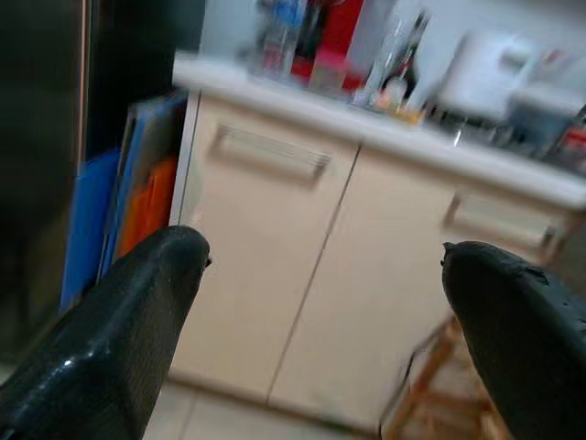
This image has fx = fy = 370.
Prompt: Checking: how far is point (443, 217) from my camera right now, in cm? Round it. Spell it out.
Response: Sixty-five centimetres.

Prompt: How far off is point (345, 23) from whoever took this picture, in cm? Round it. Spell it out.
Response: Eighty-six centimetres.

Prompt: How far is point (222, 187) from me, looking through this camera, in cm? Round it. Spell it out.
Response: Sixty-six centimetres.

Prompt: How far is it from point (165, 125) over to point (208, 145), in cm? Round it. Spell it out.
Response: Eight centimetres.

